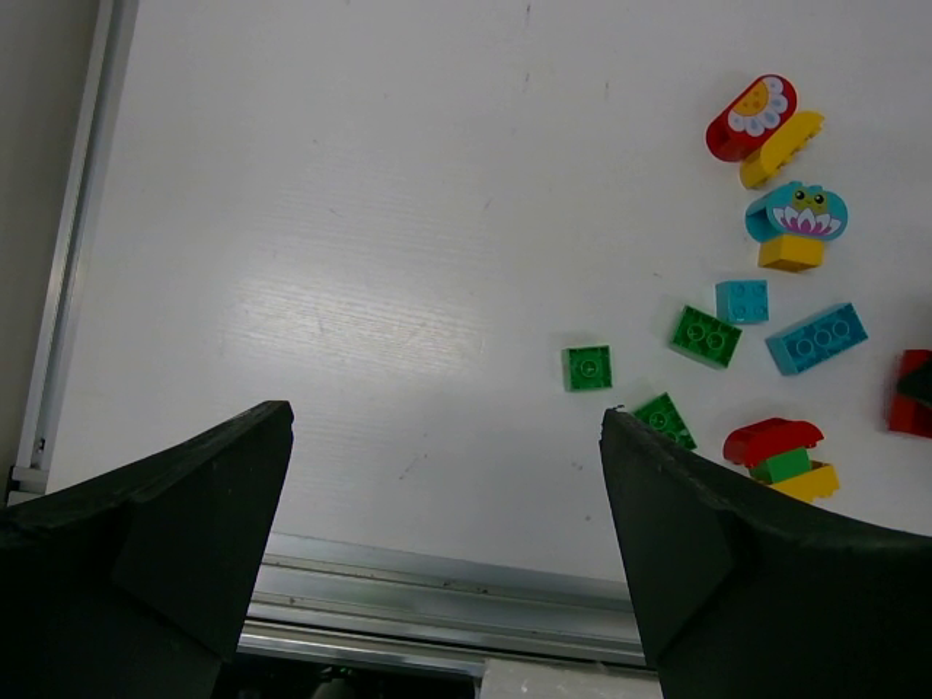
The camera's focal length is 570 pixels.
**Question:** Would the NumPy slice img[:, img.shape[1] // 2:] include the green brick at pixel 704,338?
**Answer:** yes

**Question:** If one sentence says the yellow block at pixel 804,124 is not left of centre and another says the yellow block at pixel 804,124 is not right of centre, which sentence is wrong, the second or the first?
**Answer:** the second

